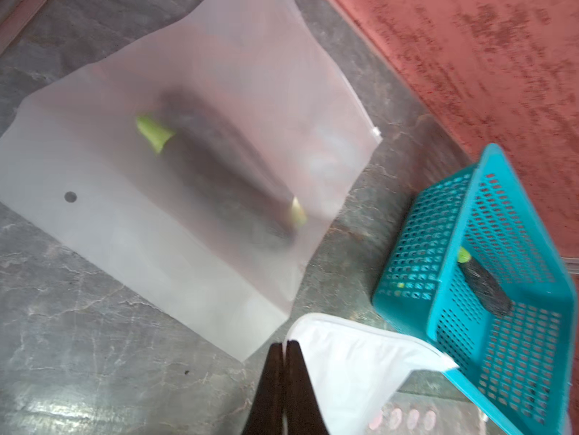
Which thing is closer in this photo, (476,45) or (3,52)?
(3,52)

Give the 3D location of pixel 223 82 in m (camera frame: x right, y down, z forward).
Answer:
(-0.068, -0.129, 0.247)

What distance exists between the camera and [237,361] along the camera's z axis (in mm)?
241

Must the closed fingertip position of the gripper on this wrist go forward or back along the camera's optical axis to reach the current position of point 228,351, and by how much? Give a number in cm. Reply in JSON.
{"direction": "forward", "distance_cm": 14.1}

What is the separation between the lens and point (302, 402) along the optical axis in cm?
6.6

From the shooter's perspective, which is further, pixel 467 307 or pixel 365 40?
pixel 467 307

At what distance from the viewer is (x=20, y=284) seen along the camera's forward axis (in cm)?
16.8

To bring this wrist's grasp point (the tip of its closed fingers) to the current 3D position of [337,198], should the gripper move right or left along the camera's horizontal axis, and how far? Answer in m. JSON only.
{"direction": "right", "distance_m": 0.063}

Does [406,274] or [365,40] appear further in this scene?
[365,40]

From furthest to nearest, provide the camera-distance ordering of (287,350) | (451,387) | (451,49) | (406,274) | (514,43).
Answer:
(451,387) → (451,49) → (514,43) → (406,274) → (287,350)

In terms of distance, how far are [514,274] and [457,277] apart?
0.105 metres

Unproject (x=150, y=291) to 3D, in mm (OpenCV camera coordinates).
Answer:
(-120, 60, 207)

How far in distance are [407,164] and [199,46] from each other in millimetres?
323

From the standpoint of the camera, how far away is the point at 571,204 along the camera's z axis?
1.749 ft

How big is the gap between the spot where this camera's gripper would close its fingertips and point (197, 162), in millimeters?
159

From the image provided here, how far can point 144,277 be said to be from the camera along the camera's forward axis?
0.674 ft

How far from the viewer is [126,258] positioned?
0.199 metres

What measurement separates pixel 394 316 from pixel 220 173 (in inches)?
9.43

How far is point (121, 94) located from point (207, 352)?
0.215m

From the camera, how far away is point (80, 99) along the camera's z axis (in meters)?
0.167

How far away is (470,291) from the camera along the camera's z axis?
1.484ft

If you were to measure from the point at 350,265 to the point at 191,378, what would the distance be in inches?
8.24

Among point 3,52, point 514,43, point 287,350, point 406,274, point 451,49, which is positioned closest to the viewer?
point 287,350

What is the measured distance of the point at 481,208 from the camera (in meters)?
0.376

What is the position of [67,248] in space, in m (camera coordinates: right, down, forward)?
(-0.170, 0.022, 0.182)

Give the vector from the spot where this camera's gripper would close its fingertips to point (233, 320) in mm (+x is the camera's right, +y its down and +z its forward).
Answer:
(-51, 42, 136)

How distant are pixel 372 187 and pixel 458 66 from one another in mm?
227
